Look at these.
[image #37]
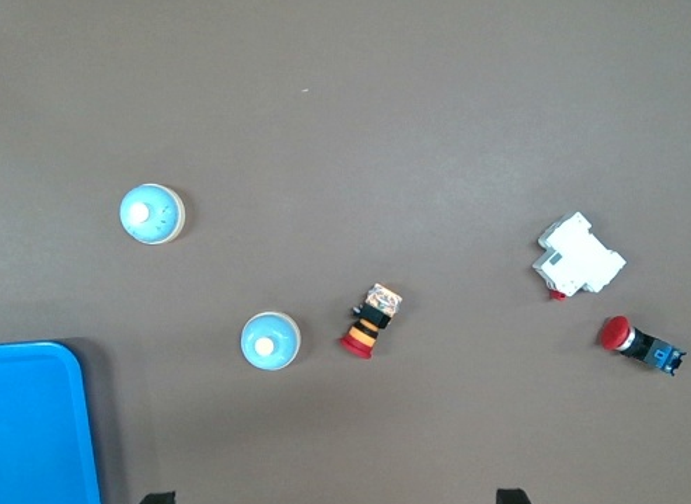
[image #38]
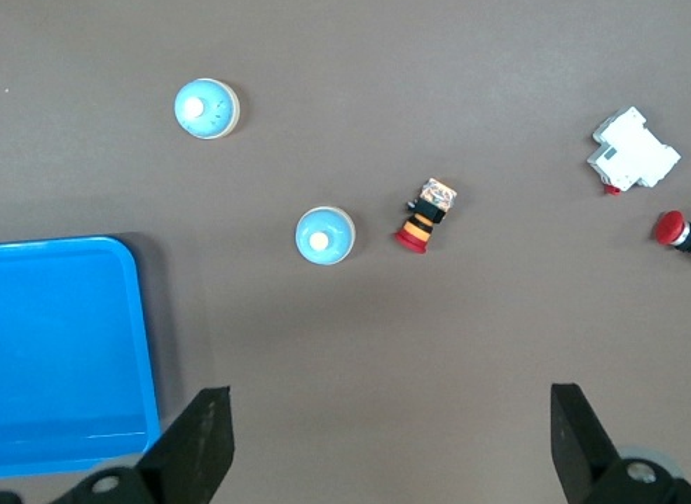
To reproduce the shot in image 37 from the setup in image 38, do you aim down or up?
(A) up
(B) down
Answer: (A) up
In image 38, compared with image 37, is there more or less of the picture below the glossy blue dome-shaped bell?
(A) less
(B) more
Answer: (B) more
